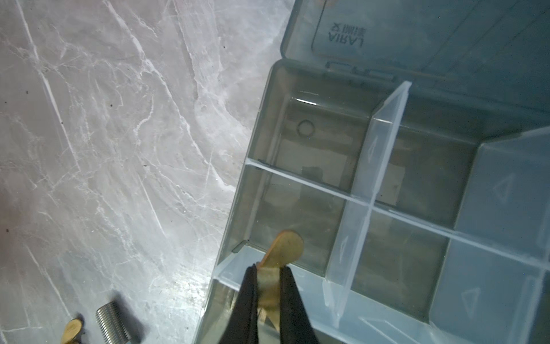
**Question:** What's the z-distance of point column 238, row 53 from the camera (mm)? Number only.
**Answer:** 181

**Question:** point column 192, row 319 or point column 311, row 268 nearer to camera
**Answer:** point column 311, row 268

**Question:** Order point column 42, row 322 and point column 268, row 56 by distance to the camera: which is closest?
**Answer:** point column 268, row 56

**Question:** What's the camera depth reading for point column 440, row 317 (mm)? Number only.
**Answer:** 127

**Question:** Please tell me the depth of point column 349, row 145 as seen from the camera. Measure in mm. Number only.
**Answer:** 154

